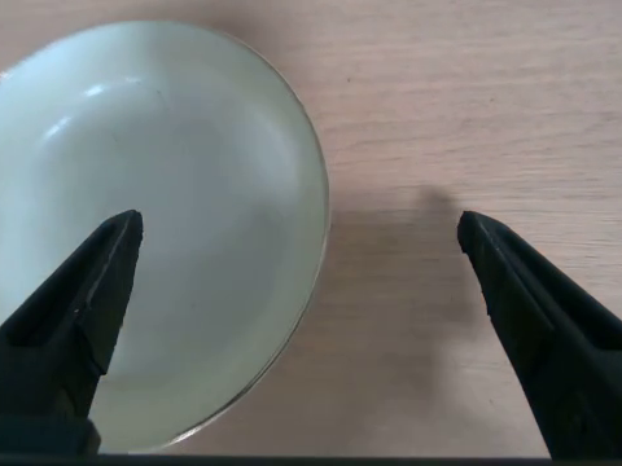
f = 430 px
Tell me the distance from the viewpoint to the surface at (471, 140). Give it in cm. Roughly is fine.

I'd estimate 16cm.

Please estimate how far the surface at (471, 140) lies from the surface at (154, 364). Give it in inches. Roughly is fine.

They're about 6in apart.

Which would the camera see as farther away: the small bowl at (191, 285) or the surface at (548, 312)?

The small bowl at (191, 285) sits farther back.

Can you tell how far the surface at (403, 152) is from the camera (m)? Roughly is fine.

Its depth is about 0.16m.

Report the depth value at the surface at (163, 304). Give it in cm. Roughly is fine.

Depth: 15cm.

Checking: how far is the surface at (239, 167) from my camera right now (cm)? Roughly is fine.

Approximately 16cm.

